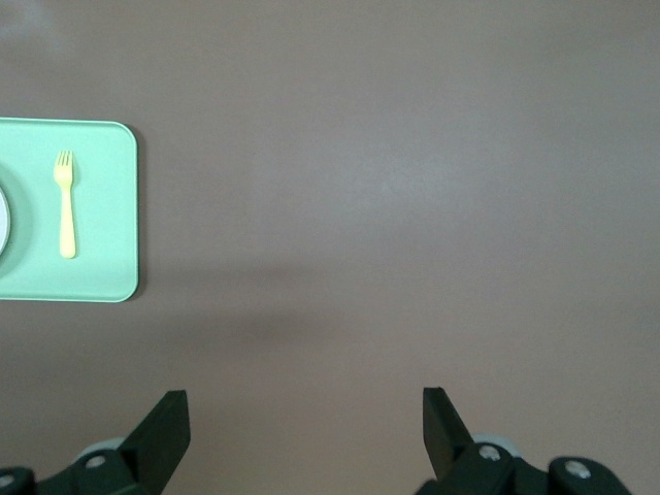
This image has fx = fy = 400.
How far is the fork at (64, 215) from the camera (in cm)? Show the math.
Actual span ~ 15.8 cm
Opposite edges: (62, 151), (66, 258)
Span in the image = sqrt((66 - 62)**2 + (258 - 151)**2) = 107 px
Distance from the camera = focal length * actual span / span in the image = 400 * 15.8 / 107 = 59.1 cm
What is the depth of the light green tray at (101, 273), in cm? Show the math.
Actual span ~ 26.6 cm
Opposite edges: (69, 121), (69, 300)
Span in the image = 300 - 121 = 179 px
Distance from the camera = focal length * actual span / span in the image = 400 * 26.6 / 179 = 59.4 cm
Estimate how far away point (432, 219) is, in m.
0.599
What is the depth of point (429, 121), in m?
0.585
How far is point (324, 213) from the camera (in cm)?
59.7
